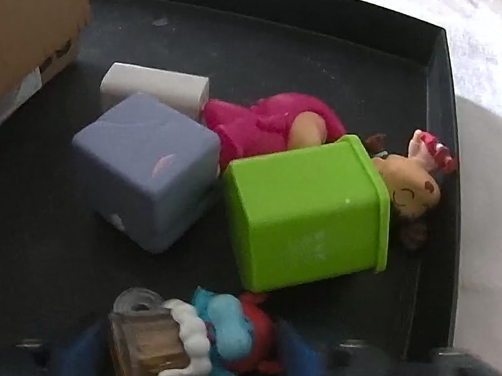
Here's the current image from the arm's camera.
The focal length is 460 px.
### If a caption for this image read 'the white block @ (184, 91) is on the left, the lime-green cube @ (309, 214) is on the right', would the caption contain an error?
no

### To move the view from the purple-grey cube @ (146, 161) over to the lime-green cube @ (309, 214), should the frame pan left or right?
right

